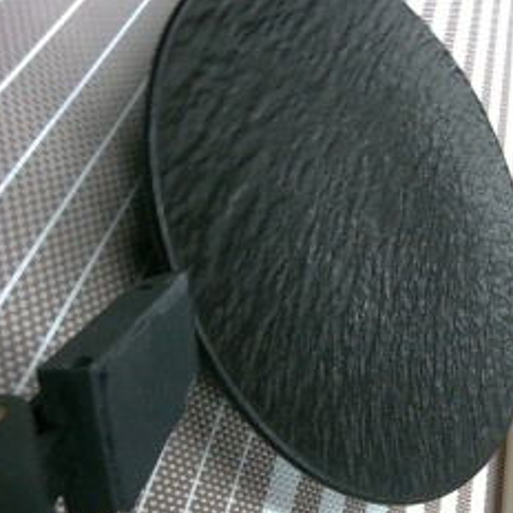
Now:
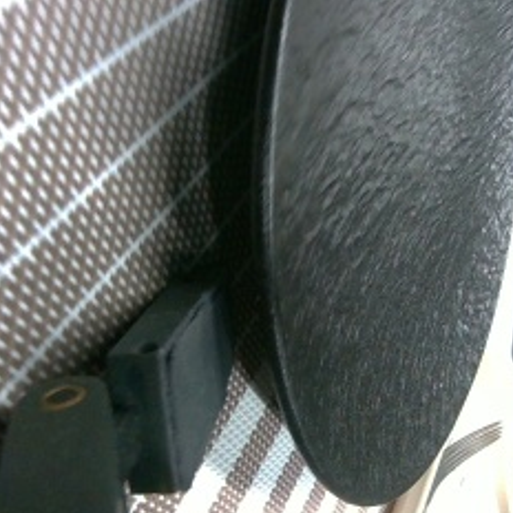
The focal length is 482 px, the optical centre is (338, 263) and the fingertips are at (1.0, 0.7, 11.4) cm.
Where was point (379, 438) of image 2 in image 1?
[420, 442]
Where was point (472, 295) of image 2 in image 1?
[497, 278]
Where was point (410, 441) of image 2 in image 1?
[464, 434]
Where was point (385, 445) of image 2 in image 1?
[431, 446]
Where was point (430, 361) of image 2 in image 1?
[469, 356]
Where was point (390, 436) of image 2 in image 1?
[435, 437]
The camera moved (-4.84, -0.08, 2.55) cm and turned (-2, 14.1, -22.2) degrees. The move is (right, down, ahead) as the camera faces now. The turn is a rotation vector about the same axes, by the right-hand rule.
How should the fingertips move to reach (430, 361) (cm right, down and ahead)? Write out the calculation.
Match in image 1: (469, 356)
Lens distortion: small
Without the rotation = (469, 356) rotated by (2, -14.1, 22.2) degrees = (310, 356)
Shift in x = 310 - 430 = -120 px
Pixels from centre = 310 - 338 = -28 px
Depth = (focal length * move right - pixels from centre * move ahead) / shift = (482 * (-4.84) - (-28) * 2.55) / (-120) = (-2332.88 - (-71.4)) / (-120) = -2261.48 / (-120) = 18.8 cm
Right of the camera = (x - centre x) * depth / focal length = (430 - 338) * 18.8 / 482 = 3.6 cm
Down from the camera = (y - centre y) * depth / focal length = (361 - 263) * 18.8 / 482 = 3.8 cm
Offset = (right, down, depth) - fingertips = (3.6, 3.8, 18.8) - (1.0, 0.7, 11.4) = (2.6, 3.1, 7.4) cm
Between the fingers? no
